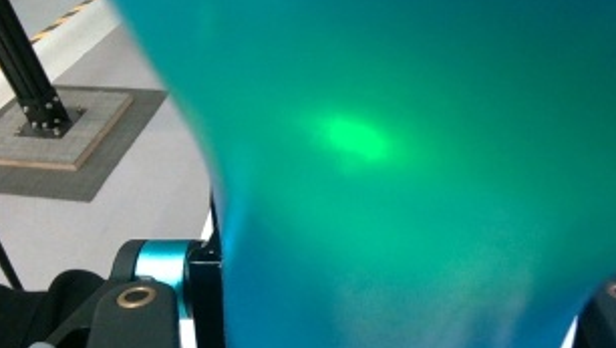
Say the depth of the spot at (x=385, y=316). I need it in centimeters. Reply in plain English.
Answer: The camera sees the spot at (x=385, y=316) at a depth of 6 cm.
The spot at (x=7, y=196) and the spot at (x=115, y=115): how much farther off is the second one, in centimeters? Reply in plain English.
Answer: The depth offset of the spot at (x=115, y=115) relative to the spot at (x=7, y=196) is 31 cm.
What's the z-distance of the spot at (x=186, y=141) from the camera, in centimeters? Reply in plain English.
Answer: From the lens, the spot at (x=186, y=141) is about 152 cm away.
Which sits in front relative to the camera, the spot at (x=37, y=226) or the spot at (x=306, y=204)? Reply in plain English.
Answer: Between the spot at (x=37, y=226) and the spot at (x=306, y=204), the lens is nearest to the spot at (x=306, y=204).
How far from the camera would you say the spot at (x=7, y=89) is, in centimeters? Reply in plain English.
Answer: The spot at (x=7, y=89) sits 179 cm from the camera.
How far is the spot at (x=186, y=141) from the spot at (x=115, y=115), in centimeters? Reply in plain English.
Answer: A string stretched from the spot at (x=186, y=141) to the spot at (x=115, y=115) would measure 34 cm.
